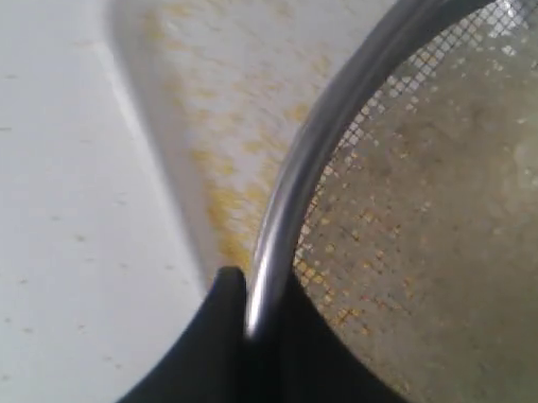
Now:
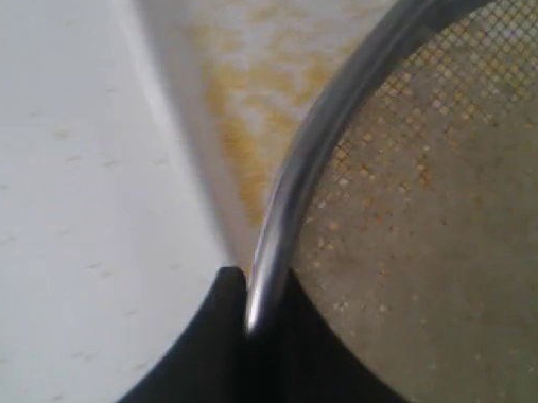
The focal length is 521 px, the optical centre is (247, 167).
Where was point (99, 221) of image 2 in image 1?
[95, 313]
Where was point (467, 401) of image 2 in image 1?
out of view
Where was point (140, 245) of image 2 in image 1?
[131, 337]
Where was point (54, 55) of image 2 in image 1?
[72, 160]
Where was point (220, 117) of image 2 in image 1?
[215, 226]
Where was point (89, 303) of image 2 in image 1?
[78, 391]
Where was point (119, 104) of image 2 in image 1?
[126, 208]
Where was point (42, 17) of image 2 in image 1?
[66, 126]
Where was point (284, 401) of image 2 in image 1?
on the gripper
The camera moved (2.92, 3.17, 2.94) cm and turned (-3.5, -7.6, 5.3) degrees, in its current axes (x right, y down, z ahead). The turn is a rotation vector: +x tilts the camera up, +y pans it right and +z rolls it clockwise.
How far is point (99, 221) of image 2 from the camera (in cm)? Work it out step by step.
In image 1: (95, 313)
Lens distortion: small
Without the rotation = (95, 313) rotated by (3.5, 7.6, -5.3) degrees = (181, 285)
Disparity in x = 181 - 99 = 82 px
Pixels from centre = 181 - 247 = -66 px
Depth = (focal length × move right - pixels from centre × move ahead) / disparity = (521 × 2.92 - (-66) × 2.94) / 82 = (1521.32 - (-194.04)) / 82 = 1715.36 / 82 = 20.9 cm
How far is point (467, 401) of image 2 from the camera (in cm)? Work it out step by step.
In image 1: out of view, so can't triangulate
Depth ≈ 14.6 cm
